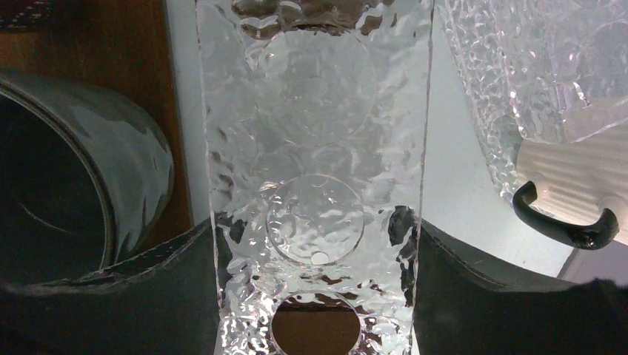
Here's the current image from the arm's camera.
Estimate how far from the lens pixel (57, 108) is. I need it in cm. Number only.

8.8

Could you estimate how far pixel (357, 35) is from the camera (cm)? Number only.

9.1

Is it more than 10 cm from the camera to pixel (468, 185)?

Yes.

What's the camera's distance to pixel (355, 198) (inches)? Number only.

4.0

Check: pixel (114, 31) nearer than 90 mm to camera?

No.

